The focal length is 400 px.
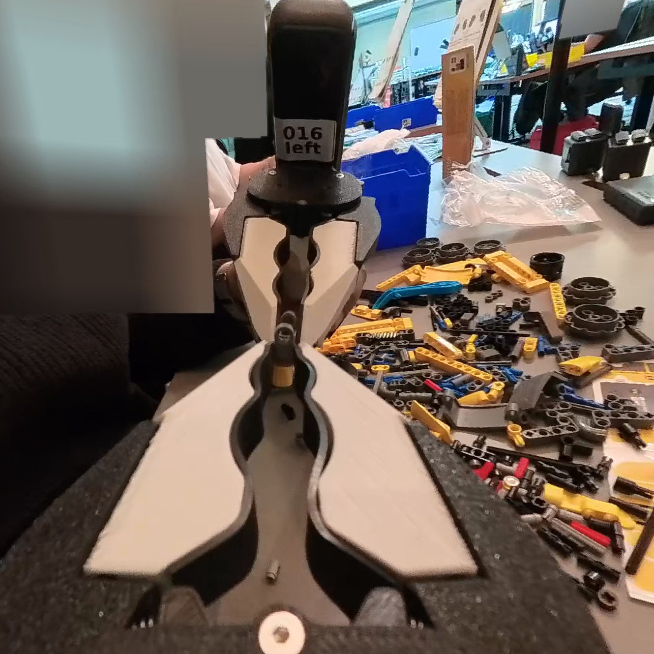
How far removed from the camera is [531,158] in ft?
3.437

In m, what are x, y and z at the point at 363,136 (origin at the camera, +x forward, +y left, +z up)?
(2.296, -0.166, 0.969)

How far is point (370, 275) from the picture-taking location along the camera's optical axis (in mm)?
548

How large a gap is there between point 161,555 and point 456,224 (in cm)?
63.2

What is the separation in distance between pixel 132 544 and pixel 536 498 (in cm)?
21.5

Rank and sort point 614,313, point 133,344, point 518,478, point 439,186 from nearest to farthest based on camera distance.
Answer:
point 518,478 < point 614,313 < point 133,344 < point 439,186

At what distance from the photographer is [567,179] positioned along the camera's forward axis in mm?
758

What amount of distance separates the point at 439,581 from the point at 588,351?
0.326 meters

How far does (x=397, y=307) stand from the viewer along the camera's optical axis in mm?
435

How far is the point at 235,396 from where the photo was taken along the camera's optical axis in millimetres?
101

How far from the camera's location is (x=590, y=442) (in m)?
0.248

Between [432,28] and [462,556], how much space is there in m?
6.696

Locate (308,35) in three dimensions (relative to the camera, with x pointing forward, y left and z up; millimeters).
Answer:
(219, 12, 140)

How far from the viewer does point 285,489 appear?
0.813ft

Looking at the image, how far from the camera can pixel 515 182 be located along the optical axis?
2.136 feet

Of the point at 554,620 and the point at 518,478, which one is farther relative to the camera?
the point at 518,478

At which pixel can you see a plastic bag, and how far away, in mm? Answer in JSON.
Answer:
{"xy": [509, 198], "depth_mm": 588}

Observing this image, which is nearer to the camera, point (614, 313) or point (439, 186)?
point (614, 313)
